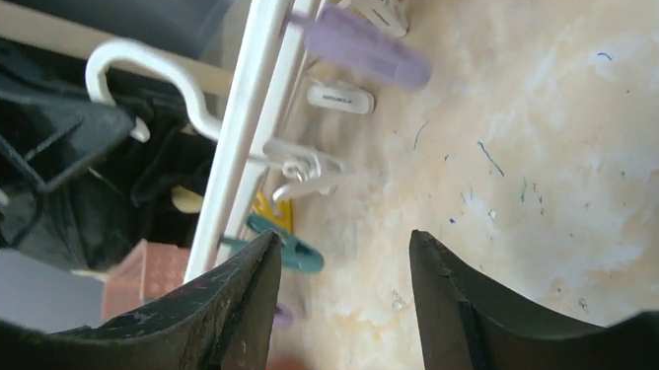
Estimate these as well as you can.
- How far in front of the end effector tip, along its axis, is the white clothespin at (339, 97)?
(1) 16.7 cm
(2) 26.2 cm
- 1
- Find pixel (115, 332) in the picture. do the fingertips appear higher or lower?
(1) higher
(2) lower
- 1
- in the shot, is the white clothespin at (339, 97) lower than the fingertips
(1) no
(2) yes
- 1
